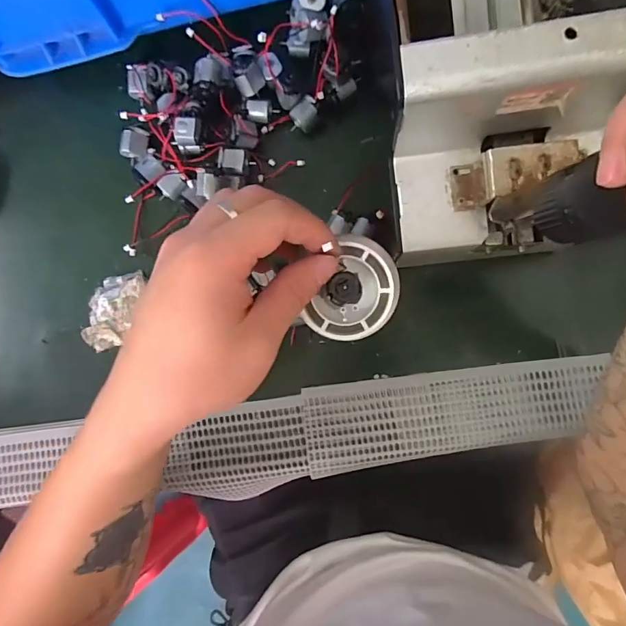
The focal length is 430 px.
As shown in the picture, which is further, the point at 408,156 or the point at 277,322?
the point at 408,156

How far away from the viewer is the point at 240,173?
1.068 feet

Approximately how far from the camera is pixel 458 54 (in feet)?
0.594

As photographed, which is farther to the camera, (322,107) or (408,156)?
(322,107)

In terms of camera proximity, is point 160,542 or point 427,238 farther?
point 160,542

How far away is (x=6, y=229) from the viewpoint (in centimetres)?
37.0

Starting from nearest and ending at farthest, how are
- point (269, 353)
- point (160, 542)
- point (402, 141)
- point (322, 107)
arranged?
point (269, 353), point (402, 141), point (322, 107), point (160, 542)

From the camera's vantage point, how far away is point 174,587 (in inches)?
43.53

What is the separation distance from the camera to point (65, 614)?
262mm

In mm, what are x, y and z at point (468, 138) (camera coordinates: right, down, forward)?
(87, -98, 242)

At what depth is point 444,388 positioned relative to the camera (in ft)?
1.057

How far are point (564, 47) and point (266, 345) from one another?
180 mm

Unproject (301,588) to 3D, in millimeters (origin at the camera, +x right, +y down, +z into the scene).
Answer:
(-10, 224, 354)

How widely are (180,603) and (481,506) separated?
871 mm

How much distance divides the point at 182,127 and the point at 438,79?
0.197 meters

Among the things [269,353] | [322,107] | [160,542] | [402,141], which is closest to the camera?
[269,353]

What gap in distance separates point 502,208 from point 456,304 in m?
0.427

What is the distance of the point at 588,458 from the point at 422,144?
219 mm

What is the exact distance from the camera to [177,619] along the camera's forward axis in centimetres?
109.8

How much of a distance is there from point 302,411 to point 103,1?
1.025ft

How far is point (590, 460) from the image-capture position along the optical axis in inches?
10.59

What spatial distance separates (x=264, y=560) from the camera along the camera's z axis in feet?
1.306

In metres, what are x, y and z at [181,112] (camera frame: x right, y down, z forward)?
(-0.096, -0.146, 0.316)
